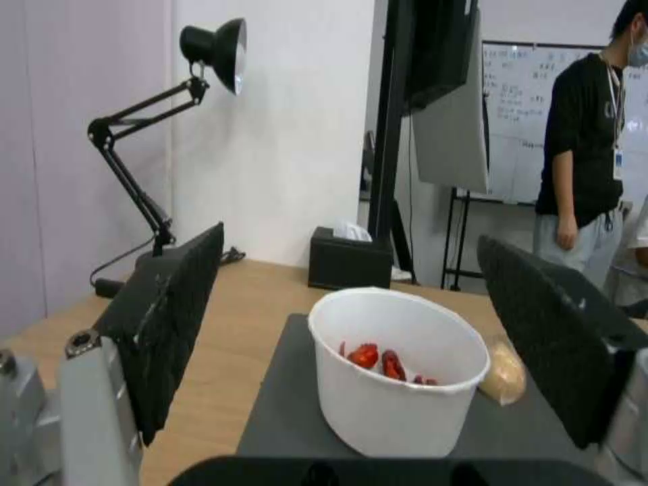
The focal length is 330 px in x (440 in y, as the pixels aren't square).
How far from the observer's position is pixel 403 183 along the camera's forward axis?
290.7 cm

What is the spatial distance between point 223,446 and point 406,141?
269.1 cm

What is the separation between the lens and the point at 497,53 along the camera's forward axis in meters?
2.567

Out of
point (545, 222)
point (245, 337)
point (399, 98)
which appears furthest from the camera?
point (545, 222)

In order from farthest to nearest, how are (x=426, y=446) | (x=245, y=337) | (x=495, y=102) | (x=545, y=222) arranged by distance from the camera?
(x=495, y=102) > (x=545, y=222) > (x=245, y=337) > (x=426, y=446)

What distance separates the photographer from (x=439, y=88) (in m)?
0.851

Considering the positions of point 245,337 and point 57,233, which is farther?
point 57,233

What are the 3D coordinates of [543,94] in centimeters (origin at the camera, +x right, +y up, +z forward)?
(174.1, 87.6, 258.0)

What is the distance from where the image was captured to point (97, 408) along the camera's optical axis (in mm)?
61

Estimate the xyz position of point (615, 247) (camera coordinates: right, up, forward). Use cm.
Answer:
(154.0, -2.2, 170.9)

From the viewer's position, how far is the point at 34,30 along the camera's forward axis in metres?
0.895

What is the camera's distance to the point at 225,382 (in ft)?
1.598

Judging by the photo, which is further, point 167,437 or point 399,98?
point 399,98

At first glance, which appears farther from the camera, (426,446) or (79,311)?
(79,311)

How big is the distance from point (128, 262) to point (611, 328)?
1.099 m

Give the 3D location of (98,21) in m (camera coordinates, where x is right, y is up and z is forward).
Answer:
(-0.603, 0.444, 0.874)

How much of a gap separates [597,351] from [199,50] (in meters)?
0.813

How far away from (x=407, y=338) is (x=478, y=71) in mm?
1454

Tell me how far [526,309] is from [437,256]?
3.044 m

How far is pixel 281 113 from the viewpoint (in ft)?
2.915

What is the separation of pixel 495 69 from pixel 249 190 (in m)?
2.462

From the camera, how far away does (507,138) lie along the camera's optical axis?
266.6cm

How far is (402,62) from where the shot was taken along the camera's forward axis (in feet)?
3.127
